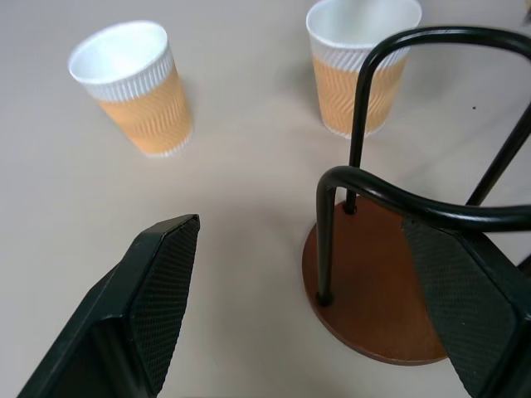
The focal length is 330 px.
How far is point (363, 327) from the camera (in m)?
0.179
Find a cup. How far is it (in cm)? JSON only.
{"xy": [124, 65], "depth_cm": 25.8}
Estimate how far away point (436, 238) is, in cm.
8.3
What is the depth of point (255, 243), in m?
0.222
